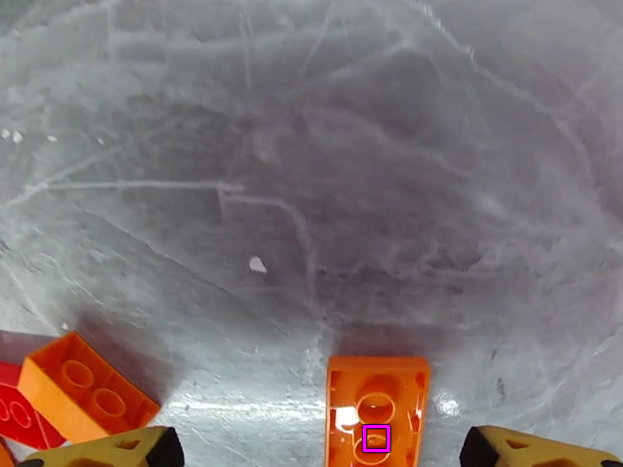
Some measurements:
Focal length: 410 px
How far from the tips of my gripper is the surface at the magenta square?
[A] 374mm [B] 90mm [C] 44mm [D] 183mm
[C] 44mm
